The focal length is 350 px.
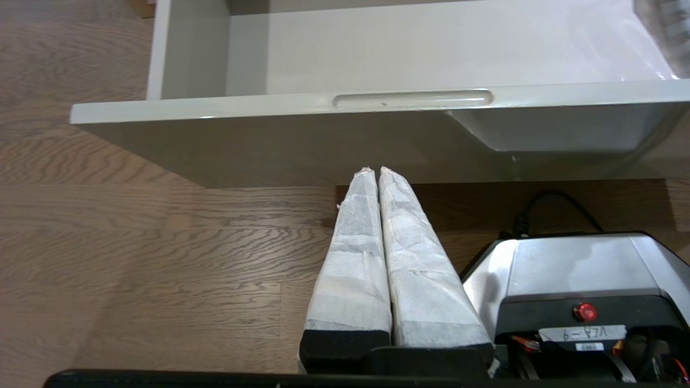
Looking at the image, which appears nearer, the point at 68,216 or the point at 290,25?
the point at 290,25

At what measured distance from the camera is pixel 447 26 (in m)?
0.510

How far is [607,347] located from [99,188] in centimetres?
114.5

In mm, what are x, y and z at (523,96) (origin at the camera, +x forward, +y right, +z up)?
(266, 137, 78)

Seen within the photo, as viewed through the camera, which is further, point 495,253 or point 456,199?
point 456,199

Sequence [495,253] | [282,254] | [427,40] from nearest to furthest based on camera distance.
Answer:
1. [427,40]
2. [495,253]
3. [282,254]

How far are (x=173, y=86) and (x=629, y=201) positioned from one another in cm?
97.3

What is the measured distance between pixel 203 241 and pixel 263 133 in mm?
635

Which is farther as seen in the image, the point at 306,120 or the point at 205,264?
the point at 205,264

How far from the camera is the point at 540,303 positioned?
0.564 m

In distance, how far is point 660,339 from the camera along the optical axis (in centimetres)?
55.5

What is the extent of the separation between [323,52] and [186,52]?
0.648ft

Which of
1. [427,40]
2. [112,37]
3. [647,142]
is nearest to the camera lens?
[647,142]

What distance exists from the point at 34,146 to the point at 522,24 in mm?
1197

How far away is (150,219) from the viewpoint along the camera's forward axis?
878 millimetres

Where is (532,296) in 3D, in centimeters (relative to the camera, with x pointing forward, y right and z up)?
(56.5, 30.6, -15.9)

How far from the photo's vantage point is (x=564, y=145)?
338 mm

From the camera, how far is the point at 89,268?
0.868m

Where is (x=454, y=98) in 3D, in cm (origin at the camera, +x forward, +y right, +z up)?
(27.1, 8.5, 7.8)

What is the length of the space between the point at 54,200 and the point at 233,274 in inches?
20.94

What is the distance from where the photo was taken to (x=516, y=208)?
2.719 ft

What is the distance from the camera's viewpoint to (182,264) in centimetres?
84.9

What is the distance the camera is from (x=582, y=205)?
2.697 ft
